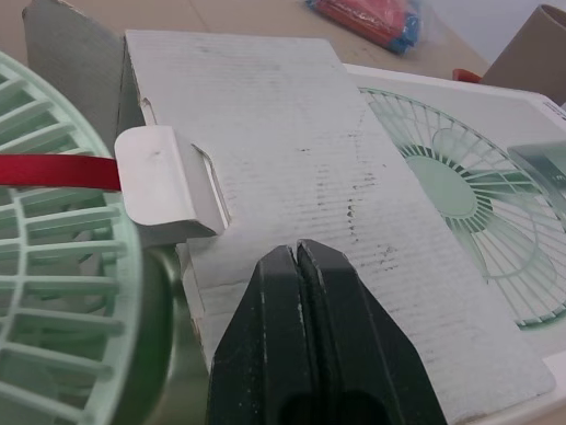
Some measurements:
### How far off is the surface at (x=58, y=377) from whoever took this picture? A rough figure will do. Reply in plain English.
The camera is 8 centimetres from the surface at (x=58, y=377).

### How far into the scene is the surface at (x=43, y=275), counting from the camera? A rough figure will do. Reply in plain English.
The camera is 9 centimetres from the surface at (x=43, y=275).

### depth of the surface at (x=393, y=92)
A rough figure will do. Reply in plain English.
Close to 19 centimetres.

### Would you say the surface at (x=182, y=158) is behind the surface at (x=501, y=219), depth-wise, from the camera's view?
No.

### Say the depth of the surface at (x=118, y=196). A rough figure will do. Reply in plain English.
I'd say 10 centimetres.

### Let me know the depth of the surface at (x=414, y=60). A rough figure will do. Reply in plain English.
That's 47 centimetres.

